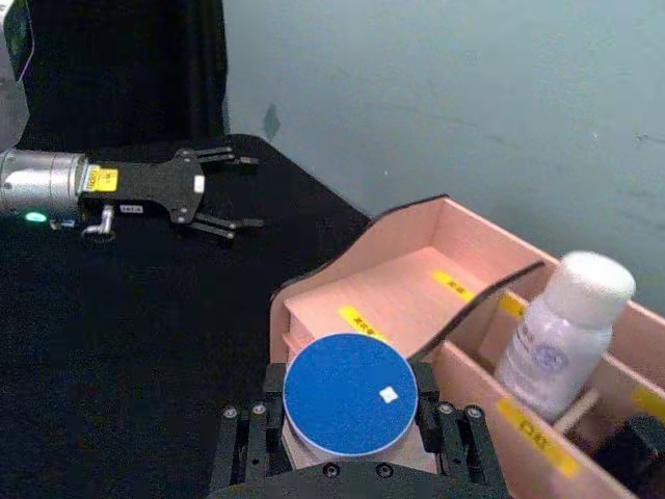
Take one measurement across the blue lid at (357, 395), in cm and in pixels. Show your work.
True span ≈ 4.5 cm
Endpoints: (284, 395), (417, 395)
Apparent span = 417 − 284 = 133 px
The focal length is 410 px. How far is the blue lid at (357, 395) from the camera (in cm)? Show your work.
Distance = focal length × true span ÷ apparent span = 410 × 4.5 ÷ 133 = 13.9 cm
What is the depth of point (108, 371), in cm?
35.2
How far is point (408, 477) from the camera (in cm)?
9.9
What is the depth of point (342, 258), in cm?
34.3
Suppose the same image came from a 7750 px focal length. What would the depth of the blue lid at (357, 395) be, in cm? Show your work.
Distance = focal length × true span ÷ apparent span = 7750 × 4.5 ÷ 133 = 262.2 cm
